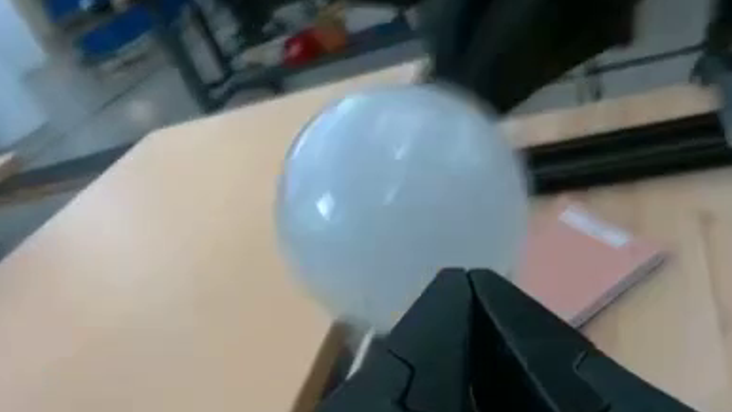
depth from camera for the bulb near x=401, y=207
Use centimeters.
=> It's 12.2 centimeters away.
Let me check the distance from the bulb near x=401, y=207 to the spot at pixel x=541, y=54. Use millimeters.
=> approx 87 millimeters
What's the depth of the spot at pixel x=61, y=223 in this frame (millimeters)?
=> Roughly 1077 millimeters from the viewpoint.
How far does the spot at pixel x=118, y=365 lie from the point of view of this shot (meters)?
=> Its depth is about 0.645 meters.
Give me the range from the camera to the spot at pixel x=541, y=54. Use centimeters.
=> Its depth is about 18.0 centimeters.
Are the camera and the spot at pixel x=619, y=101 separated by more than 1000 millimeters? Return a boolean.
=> false
